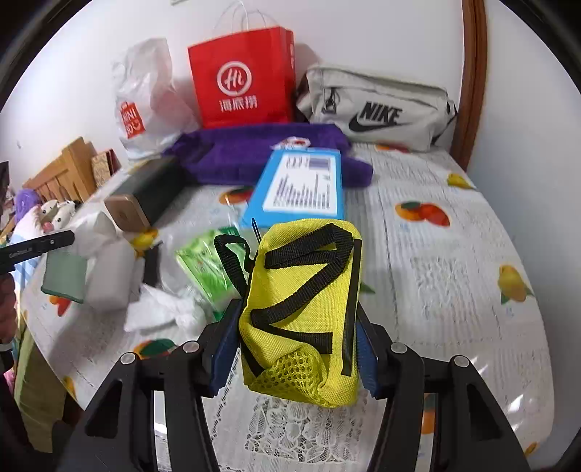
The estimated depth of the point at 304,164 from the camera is 24 centimeters.
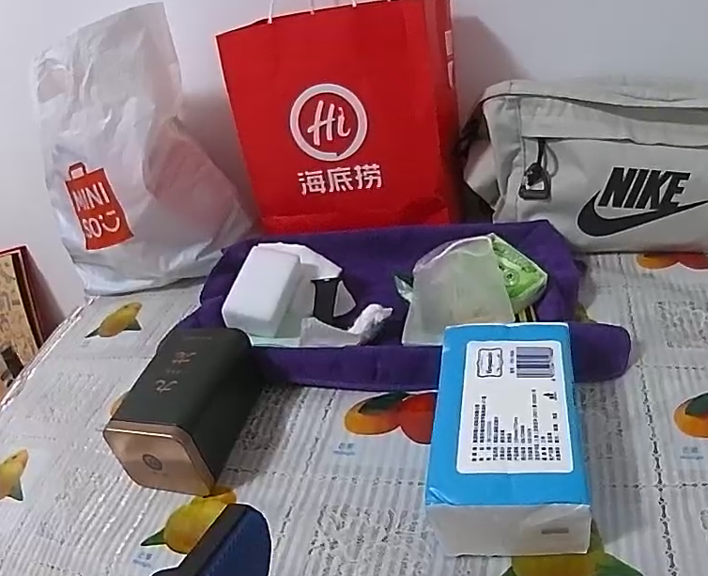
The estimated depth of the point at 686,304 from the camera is 47 centimeters.
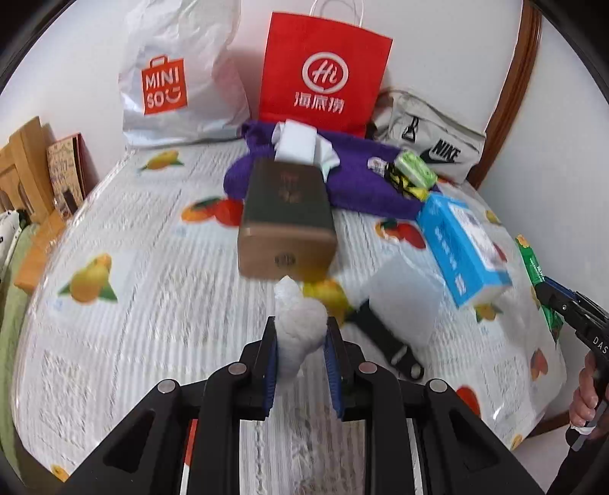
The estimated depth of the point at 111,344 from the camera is 14 centimeters.
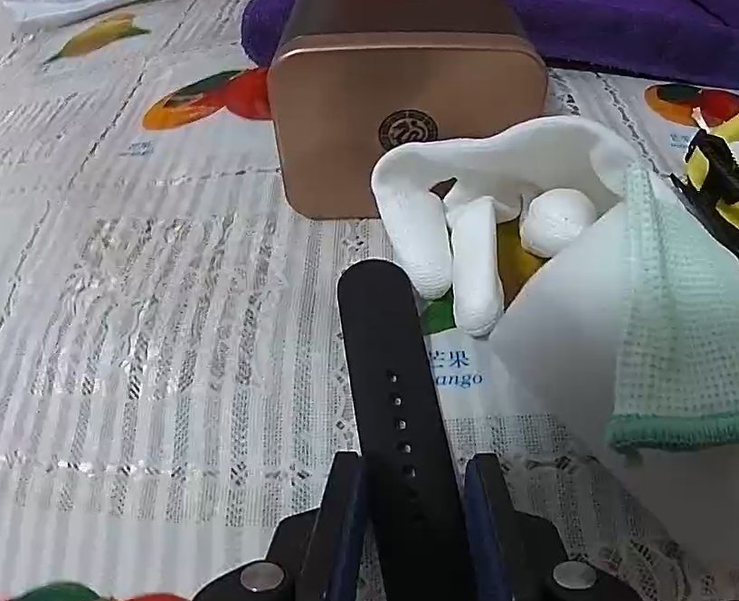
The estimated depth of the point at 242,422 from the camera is 14 centimeters.
